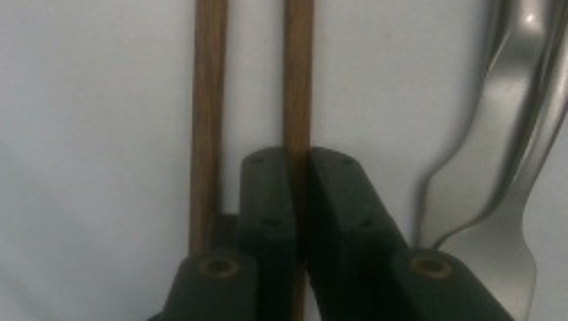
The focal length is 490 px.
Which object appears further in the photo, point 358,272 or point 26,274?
point 26,274

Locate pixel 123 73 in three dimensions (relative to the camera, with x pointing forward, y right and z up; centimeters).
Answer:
(10.6, -3.5, 1.9)

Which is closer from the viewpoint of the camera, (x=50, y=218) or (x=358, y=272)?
(x=358, y=272)

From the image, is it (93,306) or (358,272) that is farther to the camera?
(93,306)

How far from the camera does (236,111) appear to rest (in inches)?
4.24

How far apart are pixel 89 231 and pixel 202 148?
34mm

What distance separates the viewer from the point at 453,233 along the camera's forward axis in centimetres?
10.8

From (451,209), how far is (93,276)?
82 mm

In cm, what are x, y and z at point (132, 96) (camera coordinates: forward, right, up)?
(10.6, -3.4, 1.4)

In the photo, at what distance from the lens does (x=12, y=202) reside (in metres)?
0.11

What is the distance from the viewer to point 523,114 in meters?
0.11

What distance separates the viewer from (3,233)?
0.11 m

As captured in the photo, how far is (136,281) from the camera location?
11.3cm

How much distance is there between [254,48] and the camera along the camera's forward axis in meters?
0.11

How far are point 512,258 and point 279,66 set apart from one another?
65mm

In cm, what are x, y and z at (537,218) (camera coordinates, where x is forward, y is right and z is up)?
(11.3, 5.6, -1.3)

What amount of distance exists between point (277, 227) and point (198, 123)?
44mm

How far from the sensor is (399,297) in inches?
2.46

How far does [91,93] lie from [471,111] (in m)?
0.08

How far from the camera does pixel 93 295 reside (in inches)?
4.46

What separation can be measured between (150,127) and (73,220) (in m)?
0.03
